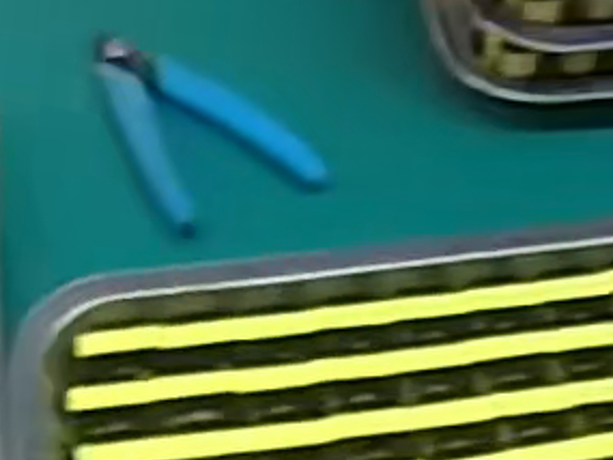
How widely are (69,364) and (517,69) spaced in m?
0.23

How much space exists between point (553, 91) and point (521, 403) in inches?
6.88

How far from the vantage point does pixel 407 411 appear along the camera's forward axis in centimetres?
36.4

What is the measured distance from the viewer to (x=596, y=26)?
1.605ft

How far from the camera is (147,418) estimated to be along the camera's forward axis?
361 mm

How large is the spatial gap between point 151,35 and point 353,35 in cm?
10.3

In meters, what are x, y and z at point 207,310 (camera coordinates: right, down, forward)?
(-0.032, 0.026, 0.393)

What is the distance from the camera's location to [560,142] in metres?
0.60

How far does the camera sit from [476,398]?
37.3 cm

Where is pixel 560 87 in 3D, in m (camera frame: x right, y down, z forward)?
(0.104, -0.058, 0.503)

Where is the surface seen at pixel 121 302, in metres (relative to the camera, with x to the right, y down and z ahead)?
(-0.059, 0.023, 0.388)

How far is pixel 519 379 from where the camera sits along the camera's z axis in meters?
0.38

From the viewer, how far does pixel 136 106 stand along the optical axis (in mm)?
478

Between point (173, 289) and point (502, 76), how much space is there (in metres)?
0.18

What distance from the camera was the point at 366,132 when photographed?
1.938ft

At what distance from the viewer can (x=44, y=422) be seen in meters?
0.35
